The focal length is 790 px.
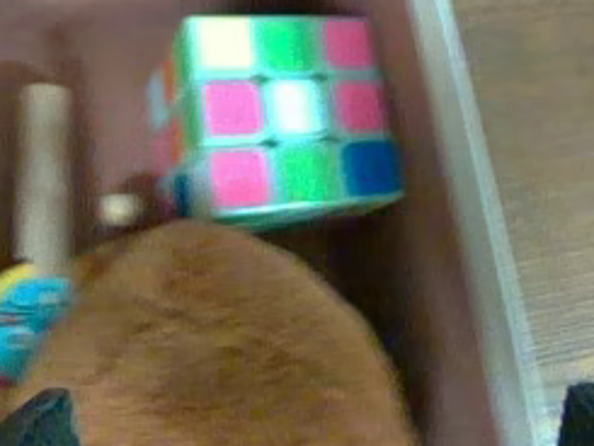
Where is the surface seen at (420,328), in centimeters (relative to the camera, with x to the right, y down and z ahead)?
(3.5, 2.9, 22.5)

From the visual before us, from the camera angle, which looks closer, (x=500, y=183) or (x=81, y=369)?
(x=81, y=369)

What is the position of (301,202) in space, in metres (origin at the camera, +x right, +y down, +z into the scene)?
(0.001, -0.006, 0.214)

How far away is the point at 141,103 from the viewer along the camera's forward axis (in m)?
0.262

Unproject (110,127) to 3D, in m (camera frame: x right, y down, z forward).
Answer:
(-0.061, -0.032, 0.257)

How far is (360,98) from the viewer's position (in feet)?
0.737

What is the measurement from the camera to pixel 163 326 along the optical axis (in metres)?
0.173

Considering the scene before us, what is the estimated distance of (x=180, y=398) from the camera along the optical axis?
0.167 meters

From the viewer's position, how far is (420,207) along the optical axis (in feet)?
0.715

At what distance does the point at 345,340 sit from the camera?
17.8 cm

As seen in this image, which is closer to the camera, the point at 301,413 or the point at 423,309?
the point at 301,413

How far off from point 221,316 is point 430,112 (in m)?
0.079

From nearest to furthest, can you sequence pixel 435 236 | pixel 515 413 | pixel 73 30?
1. pixel 515 413
2. pixel 435 236
3. pixel 73 30

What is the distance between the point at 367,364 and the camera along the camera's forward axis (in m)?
0.177

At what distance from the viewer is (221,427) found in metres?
0.166

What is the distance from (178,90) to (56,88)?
1.69 inches

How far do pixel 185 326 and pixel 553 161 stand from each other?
20.3 cm

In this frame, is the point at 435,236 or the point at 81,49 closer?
the point at 435,236

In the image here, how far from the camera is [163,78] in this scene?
23.9 cm

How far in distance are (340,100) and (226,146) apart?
3.7cm

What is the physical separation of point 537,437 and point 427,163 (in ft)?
0.242

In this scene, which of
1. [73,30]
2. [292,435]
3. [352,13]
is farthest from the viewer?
[73,30]

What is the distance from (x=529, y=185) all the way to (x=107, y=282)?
0.193 m
